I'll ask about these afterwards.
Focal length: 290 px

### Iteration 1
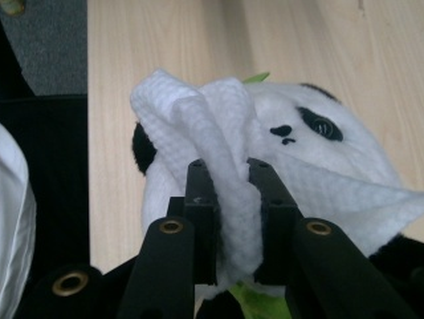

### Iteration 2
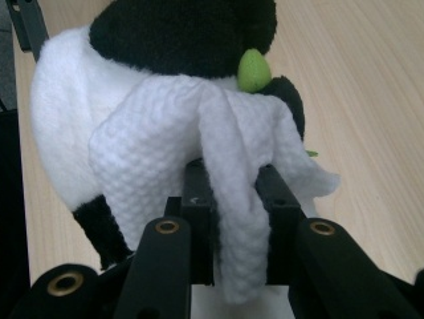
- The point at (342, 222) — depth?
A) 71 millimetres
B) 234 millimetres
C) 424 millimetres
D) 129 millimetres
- B
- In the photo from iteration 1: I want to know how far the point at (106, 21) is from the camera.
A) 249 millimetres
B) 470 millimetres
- A
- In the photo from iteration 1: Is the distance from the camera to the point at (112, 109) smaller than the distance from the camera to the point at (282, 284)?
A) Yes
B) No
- B
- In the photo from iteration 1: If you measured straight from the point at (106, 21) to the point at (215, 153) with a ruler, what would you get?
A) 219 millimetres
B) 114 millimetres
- A
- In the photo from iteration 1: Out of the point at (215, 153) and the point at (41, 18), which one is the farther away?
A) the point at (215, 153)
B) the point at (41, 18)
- B
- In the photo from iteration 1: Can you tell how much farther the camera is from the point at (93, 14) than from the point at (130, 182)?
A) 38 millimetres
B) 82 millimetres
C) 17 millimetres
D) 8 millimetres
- A
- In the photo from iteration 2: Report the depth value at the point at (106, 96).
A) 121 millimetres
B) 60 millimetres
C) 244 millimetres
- A
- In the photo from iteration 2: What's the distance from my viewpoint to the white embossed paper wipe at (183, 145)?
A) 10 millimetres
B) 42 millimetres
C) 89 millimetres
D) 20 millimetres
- C
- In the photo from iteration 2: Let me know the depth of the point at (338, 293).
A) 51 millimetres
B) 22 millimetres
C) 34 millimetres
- A
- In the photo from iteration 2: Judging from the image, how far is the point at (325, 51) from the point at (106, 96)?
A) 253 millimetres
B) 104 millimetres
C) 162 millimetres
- A
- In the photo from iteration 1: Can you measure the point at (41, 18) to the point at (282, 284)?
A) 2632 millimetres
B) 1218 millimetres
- B
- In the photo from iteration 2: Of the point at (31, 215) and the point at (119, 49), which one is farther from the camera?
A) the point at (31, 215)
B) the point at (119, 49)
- A
